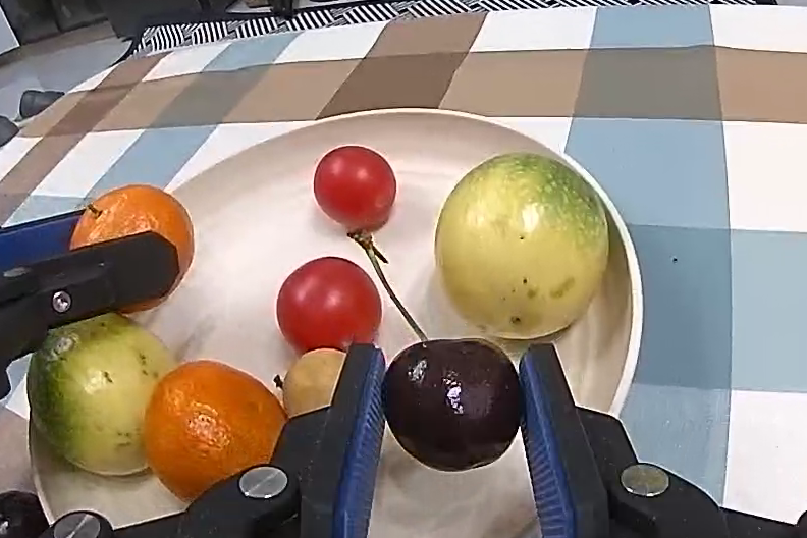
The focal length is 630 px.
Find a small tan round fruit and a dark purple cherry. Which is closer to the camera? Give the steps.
Small tan round fruit: at (315, 378), depth ≈ 16.7 cm
Dark purple cherry: at (452, 406), depth ≈ 11.4 cm
Depths: 11.4 < 16.7
Answer: dark purple cherry
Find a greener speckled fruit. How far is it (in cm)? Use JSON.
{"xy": [97, 389], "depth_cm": 15.5}
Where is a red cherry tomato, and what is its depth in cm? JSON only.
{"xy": [356, 184], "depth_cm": 23.7}
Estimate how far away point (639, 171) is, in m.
0.248
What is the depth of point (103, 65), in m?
2.020
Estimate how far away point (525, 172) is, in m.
0.174
